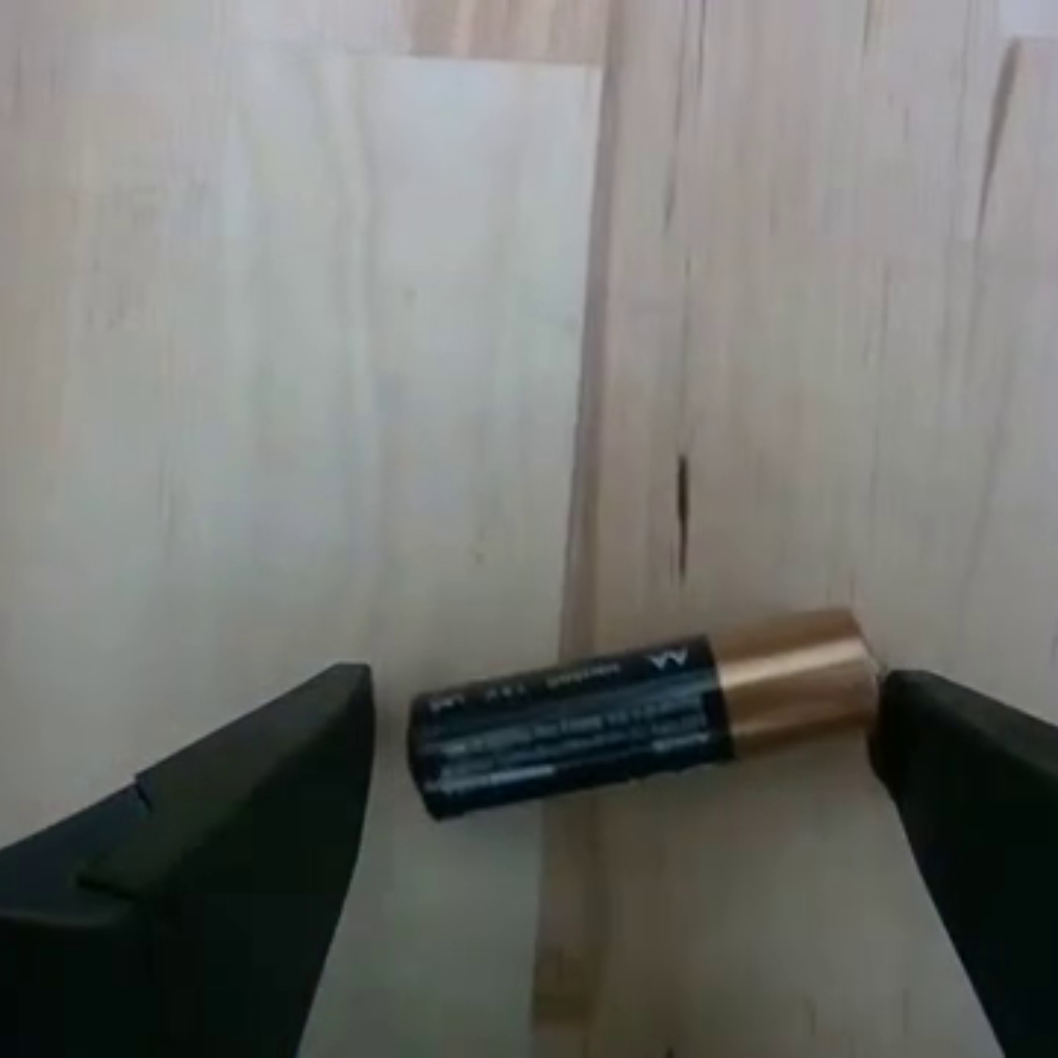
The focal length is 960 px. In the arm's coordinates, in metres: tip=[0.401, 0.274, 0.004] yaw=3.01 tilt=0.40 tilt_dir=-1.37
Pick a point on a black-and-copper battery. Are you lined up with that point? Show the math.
Black-and-copper battery: pixel (706, 700)
Where the gripper would land: (632, 704)
Offset right in the picture ≈ 0.008 m
Offset up in the picture ≈ 0.002 m
Picture right, in the arm's axes = (cos(yaw), sin(yaw)) = (cos(3.01), sin(3.01)) = (-0.991, 0.131)
Picture up, in the arm's axes = (-sin(yaw), cos(yaw)) = (-0.131, -0.991)
Move = offset right × picture right + offset up × picture up = 0.008 × (-0.991, 0.131) + 0.002 × (-0.131, -0.991) = (-0.008, -0.001) m
Target = tip + move = (0.401, 0.274) + (-0.008, -0.001) = (0.393, 0.273) m
Length of the move = √((-0.008)² + (-0.001)²) = 0.008 m
Lined up (within 0.02 m)? 0.008 < 0.02, so yes
